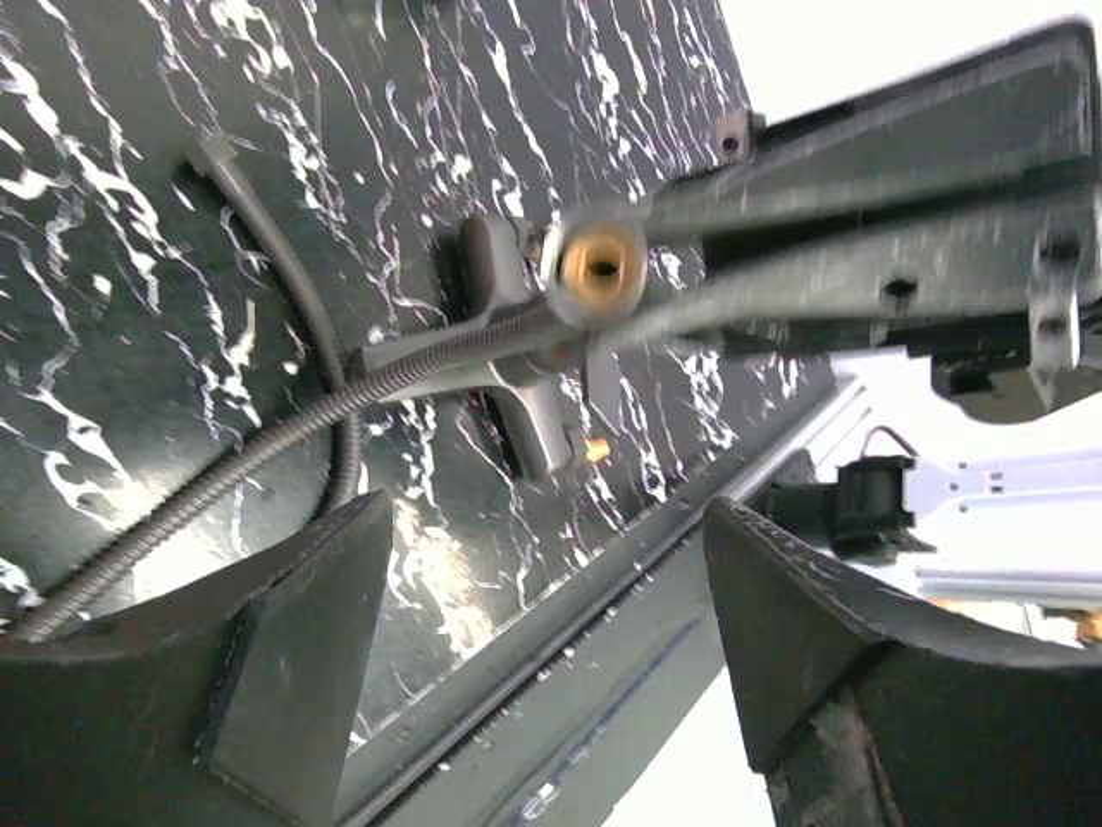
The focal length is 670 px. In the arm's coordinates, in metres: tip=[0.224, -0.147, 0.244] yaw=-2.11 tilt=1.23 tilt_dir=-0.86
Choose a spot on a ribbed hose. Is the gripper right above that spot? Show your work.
Ribbed hose: at (31, 624)
Going straight down, the gripper lands at: (220, 544)
Gap right in the picture ≈ -0.068 m
Gap up in the picture ≈ -0.035 m
Picture right, in the arm's axes = (cos(yaw), sin(yaw)) = (cos(-2.11), sin(-2.11)) = (-0.513, -0.858)
Picture up, in the arm's axes = (-sin(yaw), cos(yaw)) = (0.858, -0.513)
Move = gap right × picture right + gap up × picture up = -0.068 × (-0.513, -0.858) + (-0.035) × (0.858, -0.513) = (0.005, 0.076) m
Target = tip + move = (0.224, -0.147) + (0.005, 0.076) = (0.229, -0.071) m
Length of the move = √(0.005² + 0.076²) = 0.076 m
Lined up (within 0.02 m)? 0.076 ≥ 0.02, so no
